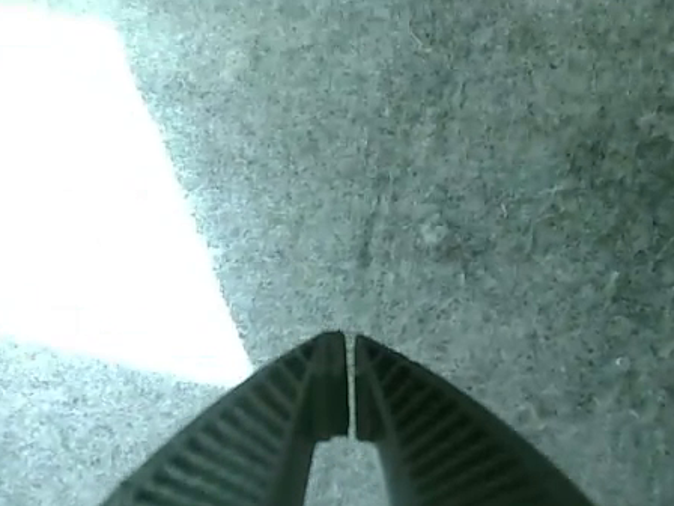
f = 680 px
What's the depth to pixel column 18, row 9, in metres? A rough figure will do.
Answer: Depth: 0.29 m.
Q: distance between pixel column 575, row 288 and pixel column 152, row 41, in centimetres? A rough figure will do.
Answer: About 19 cm.
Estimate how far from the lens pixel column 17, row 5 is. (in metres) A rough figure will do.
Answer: 0.29 m or so.
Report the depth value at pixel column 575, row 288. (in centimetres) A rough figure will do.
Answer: About 24 cm.
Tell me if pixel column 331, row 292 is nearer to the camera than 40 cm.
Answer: yes
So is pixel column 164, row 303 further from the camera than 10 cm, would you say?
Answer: yes
